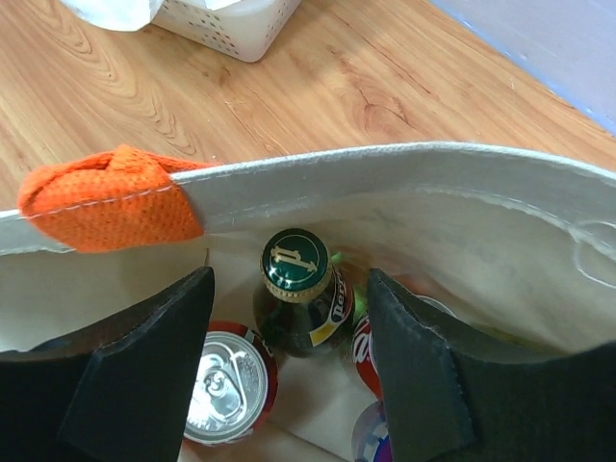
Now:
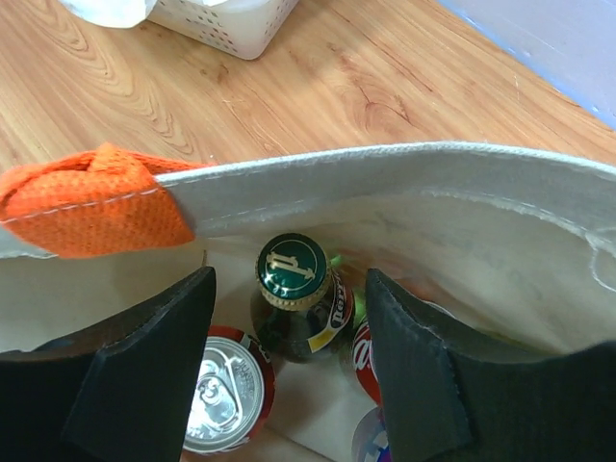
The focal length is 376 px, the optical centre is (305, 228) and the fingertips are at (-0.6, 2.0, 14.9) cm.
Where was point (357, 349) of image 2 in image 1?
[357, 343]
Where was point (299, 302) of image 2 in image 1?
[302, 294]
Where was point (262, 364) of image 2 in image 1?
[265, 358]
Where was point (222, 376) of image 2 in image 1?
[227, 370]
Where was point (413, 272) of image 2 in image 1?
[411, 269]
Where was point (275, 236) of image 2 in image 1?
[279, 231]
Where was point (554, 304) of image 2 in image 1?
[544, 297]
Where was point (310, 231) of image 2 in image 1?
[312, 227]
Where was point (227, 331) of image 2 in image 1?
[232, 326]
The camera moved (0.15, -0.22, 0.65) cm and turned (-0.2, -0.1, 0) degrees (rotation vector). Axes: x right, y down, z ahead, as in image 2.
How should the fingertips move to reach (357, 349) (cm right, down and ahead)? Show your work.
In image 1: (357, 343)
Lens distortion: small
Corrected for the turn = (357, 343) rotated by (0.2, 0.1, 0) degrees = (358, 342)
Parallax in y = 342 - 349 = -7 px, too small to triangulate
Estimated depth ≈ 20.6 cm
Right of the camera = (x - centre x) × depth / focal length = (357 - 305) × 20.6 / 376 = 2.8 cm
Down from the camera = (y - centre y) × depth / focal length = (349 - 228) × 20.6 / 376 = 6.6 cm
Offset = (right, down, depth) - fingertips = (2.8, 6.6, 20.6) - (-0.6, 2.0, 14.9) = (3.4, 4.6, 5.7) cm
Would closing now pinch that exact spot? no
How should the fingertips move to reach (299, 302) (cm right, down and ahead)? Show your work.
In image 1: (302, 294)
Lens distortion: small
Corrected for the turn = (302, 294) rotated by (0.2, 0.1, 0) degrees = (303, 293)
Parallax in y = 293 - 302 = -9 px, too small to triangulate
Estimated depth ≈ 13.6 cm
Right of the camera = (x - centre x) × depth / focal length = (299 - 305) × 13.6 / 376 = -0.2 cm
Down from the camera = (y - centre y) × depth / focal length = (302 - 228) × 13.6 / 376 = 2.7 cm
Offset = (right, down, depth) - fingertips = (-0.2, 2.7, 13.6) - (-0.6, 2.0, 14.9) = (0.4, 0.7, -1.3) cm
Would closing now pinch that exact spot? yes
